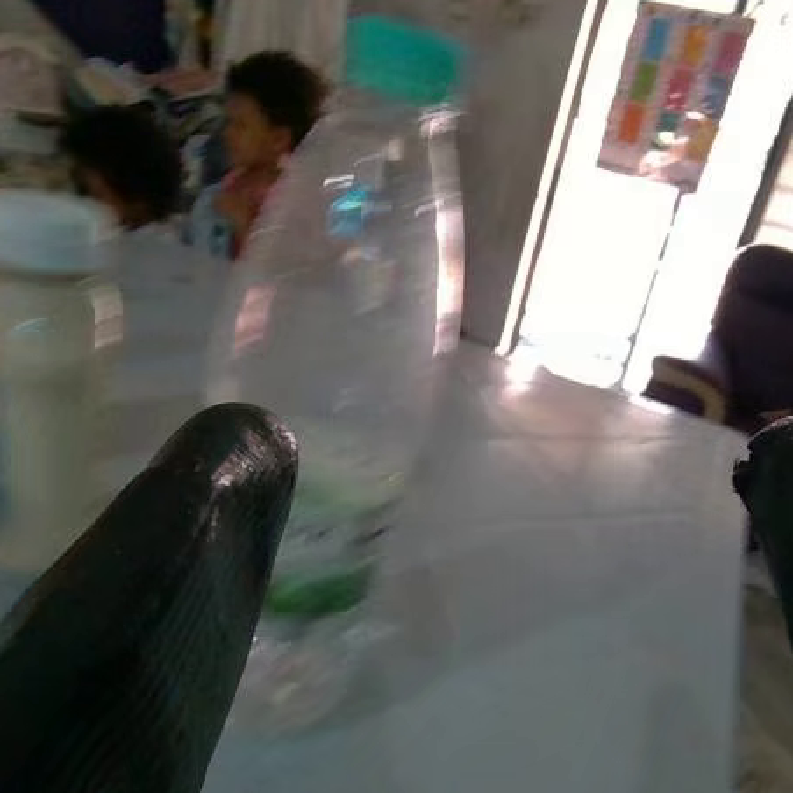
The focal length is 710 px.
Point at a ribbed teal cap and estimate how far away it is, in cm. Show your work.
Position in the image: (407, 64)
Edge pixels: (345, 44), (461, 81)
Apparent size = √((461 - 345)² + (81 - 44)²) = 122 px
Actual size ≈ 2.9 cm
Depth = focal length × actual size / apparent size = 710 × 2.9 / 122 = 16.9 cm
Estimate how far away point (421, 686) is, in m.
0.258
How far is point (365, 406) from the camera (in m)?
0.175
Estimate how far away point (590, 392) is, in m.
0.693
